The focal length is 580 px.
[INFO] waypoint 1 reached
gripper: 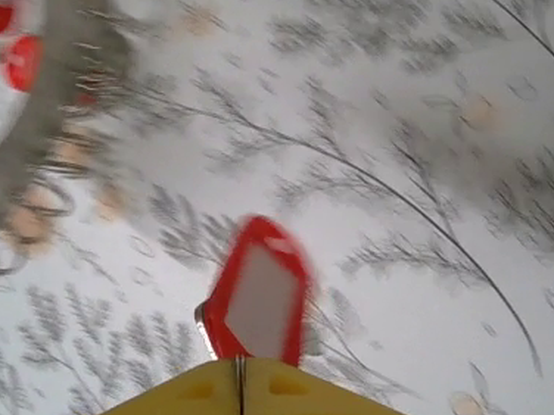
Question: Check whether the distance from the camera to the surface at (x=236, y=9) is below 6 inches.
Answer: no

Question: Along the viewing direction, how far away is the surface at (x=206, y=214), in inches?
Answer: It's roughly 8.0 inches from the lens.

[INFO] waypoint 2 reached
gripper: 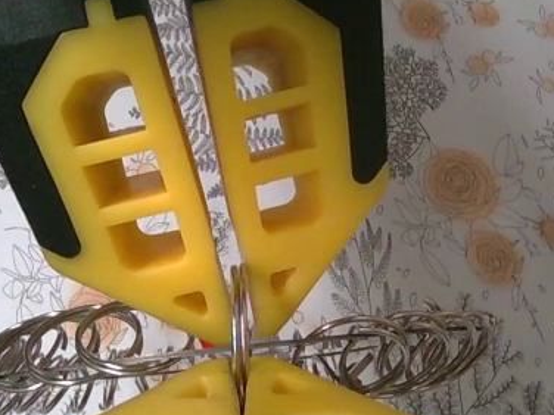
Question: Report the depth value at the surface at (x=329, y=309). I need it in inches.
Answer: Close to 11.2 inches.

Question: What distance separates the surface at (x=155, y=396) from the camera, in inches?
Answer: It's roughly 3.1 inches from the lens.

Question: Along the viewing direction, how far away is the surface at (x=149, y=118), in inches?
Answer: Around 3.2 inches.

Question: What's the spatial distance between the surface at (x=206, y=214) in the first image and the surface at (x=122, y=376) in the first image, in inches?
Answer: Approximately 2.9 inches.

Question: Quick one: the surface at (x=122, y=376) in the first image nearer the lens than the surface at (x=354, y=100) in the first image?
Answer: no

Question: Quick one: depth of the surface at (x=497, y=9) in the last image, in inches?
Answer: I'd say 14.0 inches.

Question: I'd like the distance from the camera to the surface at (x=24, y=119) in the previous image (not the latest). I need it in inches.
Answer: It's 8.7 inches away.

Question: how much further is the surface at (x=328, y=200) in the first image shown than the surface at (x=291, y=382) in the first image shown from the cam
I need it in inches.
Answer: Approximately 4.1 inches.

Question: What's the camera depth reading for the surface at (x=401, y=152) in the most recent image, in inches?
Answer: Close to 12.5 inches.

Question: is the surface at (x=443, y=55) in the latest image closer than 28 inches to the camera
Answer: yes

